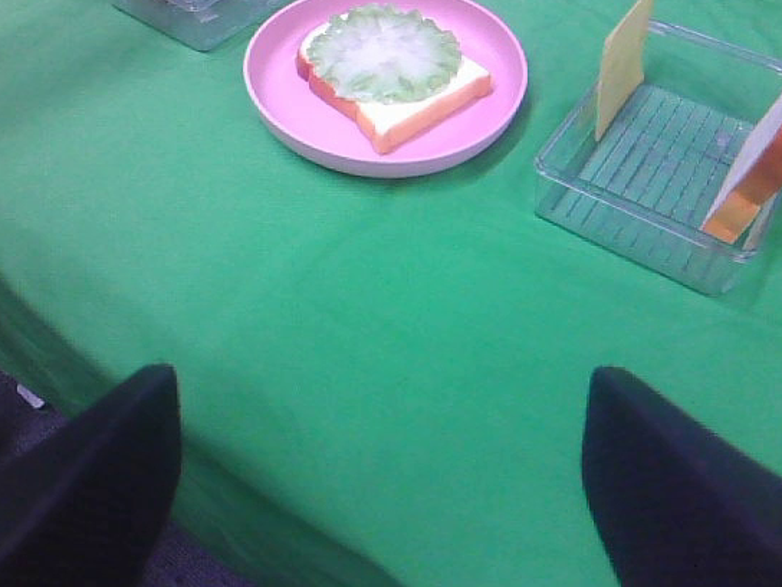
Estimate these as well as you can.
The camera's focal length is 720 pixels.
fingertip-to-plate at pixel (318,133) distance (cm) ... 39.8
